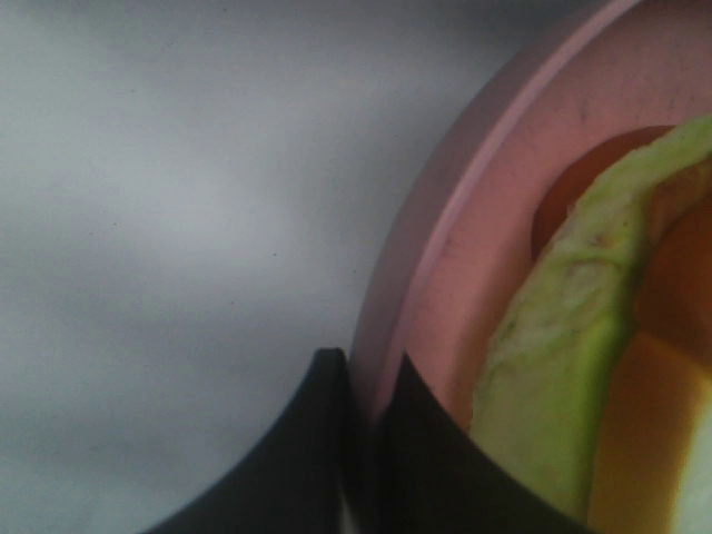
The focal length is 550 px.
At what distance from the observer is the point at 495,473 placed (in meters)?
0.073

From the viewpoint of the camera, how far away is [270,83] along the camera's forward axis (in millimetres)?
231

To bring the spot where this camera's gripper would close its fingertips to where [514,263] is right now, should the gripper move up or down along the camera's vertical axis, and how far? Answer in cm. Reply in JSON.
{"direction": "up", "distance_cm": 2.7}

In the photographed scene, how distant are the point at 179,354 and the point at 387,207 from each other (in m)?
0.115

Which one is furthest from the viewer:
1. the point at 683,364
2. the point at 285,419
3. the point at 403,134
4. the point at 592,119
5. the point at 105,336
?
the point at 403,134

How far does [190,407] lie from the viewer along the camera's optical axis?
25.0 centimetres

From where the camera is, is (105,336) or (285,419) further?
(105,336)

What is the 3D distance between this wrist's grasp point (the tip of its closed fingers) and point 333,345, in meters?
0.154

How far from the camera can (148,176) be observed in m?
0.219

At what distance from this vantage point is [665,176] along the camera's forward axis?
126 millimetres

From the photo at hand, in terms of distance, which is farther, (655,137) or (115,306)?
(115,306)

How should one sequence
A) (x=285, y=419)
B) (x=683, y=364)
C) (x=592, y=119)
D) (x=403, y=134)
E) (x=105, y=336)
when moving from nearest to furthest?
1. (x=285, y=419)
2. (x=683, y=364)
3. (x=592, y=119)
4. (x=105, y=336)
5. (x=403, y=134)

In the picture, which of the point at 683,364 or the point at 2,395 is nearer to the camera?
the point at 683,364

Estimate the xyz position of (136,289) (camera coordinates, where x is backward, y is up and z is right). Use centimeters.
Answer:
(-22.8, -1.8, -9.0)

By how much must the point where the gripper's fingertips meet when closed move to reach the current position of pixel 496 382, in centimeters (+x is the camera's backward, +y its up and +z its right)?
(-0.7, 0.0, 3.2)

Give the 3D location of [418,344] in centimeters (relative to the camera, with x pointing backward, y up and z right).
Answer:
(-12.7, -2.3, 1.4)

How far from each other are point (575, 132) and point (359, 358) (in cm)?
7.6

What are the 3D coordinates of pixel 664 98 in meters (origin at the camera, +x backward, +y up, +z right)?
(-0.139, 0.036, 0.076)

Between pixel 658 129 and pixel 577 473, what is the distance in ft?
0.276

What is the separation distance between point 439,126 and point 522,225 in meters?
0.147

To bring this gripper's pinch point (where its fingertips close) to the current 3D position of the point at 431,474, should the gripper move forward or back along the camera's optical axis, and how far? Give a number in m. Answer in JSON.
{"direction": "back", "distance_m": 0.048}

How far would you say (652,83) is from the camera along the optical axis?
13.6 centimetres

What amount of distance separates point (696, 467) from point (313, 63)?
19.4cm

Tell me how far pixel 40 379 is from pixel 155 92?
121 mm

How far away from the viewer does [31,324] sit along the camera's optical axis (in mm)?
214

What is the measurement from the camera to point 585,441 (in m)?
0.120

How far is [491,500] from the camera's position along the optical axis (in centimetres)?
6.6
